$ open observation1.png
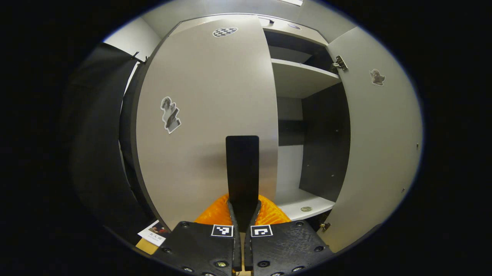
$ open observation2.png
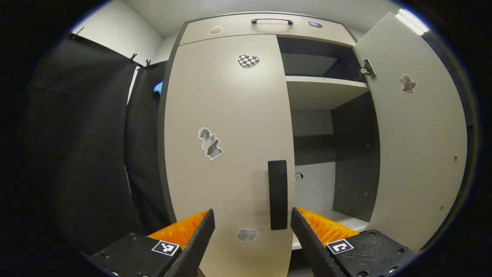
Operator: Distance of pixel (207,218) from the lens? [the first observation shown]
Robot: 7.7 centimeters.
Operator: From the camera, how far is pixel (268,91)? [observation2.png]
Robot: 12.5 centimeters.
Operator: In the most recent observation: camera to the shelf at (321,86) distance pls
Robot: 13.7 centimeters.
